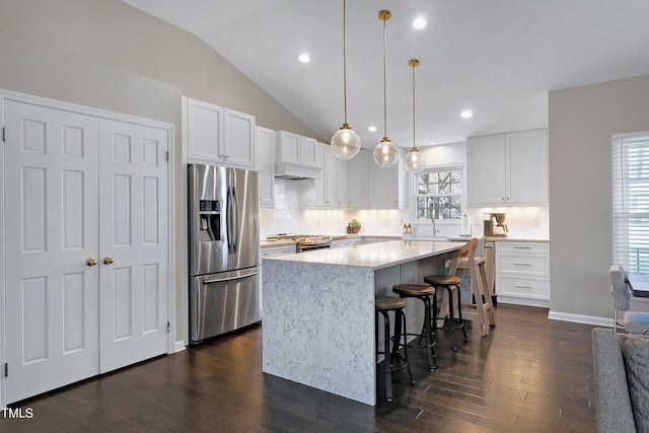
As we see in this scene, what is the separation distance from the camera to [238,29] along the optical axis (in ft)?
13.9

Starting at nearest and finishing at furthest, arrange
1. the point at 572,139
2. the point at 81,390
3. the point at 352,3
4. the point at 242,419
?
the point at 242,419
the point at 81,390
the point at 352,3
the point at 572,139

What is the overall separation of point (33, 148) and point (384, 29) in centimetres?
307

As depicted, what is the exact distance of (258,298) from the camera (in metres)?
4.34

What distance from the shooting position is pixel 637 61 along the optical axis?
12.6 feet

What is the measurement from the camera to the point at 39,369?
8.73ft

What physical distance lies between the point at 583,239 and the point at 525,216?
1.45 meters

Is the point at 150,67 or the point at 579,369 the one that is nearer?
the point at 579,369

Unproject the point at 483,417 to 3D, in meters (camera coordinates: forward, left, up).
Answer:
(2.32, -0.96, -1.22)

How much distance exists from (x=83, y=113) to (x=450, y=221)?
17.6ft

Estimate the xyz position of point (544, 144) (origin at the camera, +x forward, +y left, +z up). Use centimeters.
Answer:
(533, -306, 100)

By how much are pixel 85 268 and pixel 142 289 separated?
20.2 inches

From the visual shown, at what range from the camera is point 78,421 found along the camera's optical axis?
233 cm

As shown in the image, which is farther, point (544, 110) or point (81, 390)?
point (544, 110)

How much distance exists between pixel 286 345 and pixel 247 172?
206cm

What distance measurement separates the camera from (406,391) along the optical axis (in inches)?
105

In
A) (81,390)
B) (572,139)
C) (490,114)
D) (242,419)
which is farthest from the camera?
(490,114)

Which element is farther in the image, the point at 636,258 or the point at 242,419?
the point at 636,258

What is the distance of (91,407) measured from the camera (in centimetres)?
250

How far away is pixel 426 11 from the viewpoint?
3.59 m

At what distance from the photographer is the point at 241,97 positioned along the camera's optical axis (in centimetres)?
495

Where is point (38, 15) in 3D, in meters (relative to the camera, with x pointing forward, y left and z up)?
(3.13, 2.34, 1.64)

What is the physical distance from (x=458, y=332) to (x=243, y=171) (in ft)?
9.43
